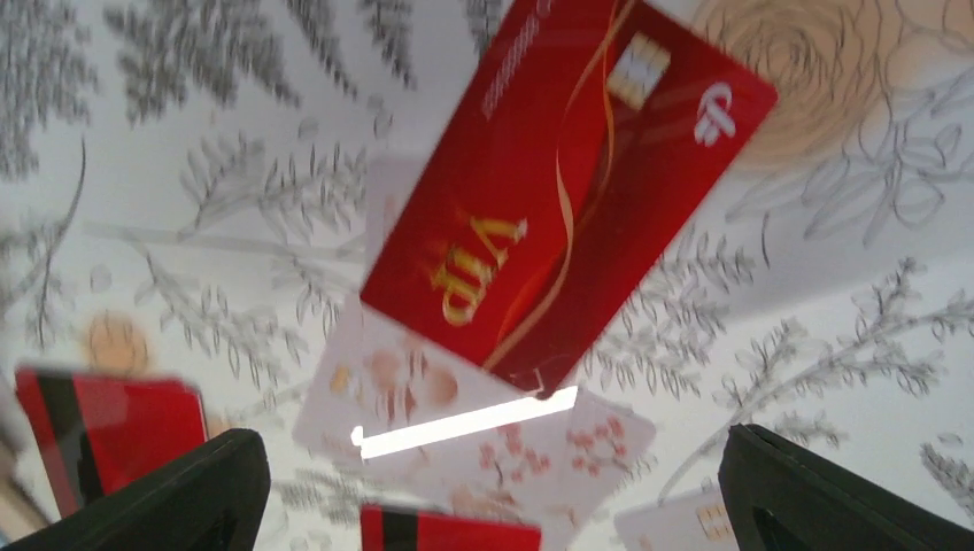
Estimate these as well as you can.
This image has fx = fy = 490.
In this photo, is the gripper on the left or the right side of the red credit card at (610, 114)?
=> left
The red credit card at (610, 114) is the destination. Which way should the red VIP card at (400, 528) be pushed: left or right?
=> right
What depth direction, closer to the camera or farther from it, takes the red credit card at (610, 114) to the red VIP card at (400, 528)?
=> farther
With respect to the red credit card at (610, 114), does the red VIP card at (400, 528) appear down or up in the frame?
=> down
